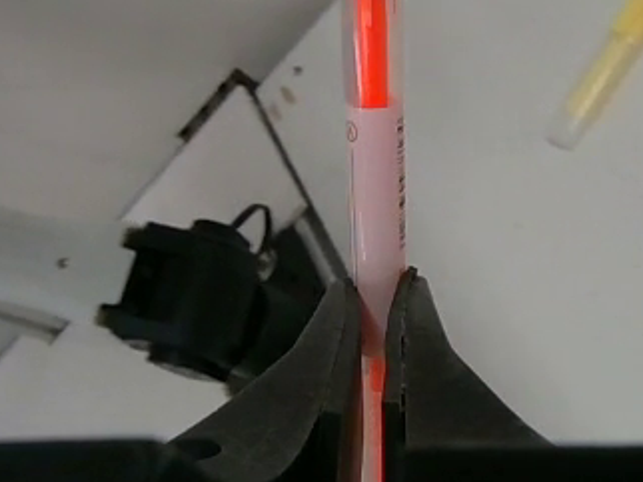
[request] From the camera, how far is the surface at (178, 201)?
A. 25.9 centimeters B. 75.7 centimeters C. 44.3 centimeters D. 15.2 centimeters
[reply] B
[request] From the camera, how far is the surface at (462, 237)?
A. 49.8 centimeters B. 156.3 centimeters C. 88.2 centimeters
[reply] A
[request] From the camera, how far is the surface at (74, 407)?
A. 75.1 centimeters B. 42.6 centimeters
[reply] A
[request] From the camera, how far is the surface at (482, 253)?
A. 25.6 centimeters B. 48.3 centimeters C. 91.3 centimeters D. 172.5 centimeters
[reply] B
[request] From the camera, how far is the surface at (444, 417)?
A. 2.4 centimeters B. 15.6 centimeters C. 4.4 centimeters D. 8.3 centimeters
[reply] D
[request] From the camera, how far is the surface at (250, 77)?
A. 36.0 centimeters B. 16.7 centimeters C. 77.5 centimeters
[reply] C
